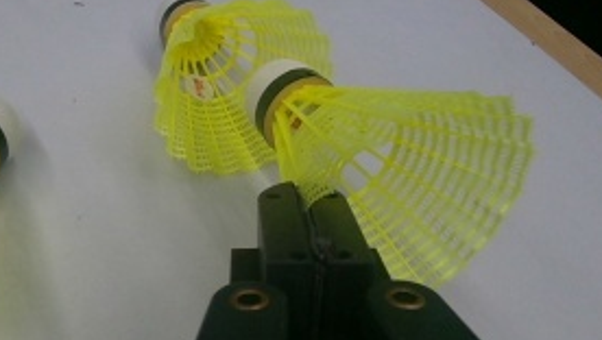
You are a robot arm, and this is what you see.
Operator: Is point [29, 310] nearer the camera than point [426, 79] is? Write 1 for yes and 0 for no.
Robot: 1
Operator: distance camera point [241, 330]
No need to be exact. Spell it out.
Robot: six centimetres
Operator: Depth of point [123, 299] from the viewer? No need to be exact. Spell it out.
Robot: fourteen centimetres
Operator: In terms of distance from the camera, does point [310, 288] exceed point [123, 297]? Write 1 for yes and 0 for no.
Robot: 0
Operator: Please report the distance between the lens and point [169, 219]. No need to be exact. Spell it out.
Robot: sixteen centimetres
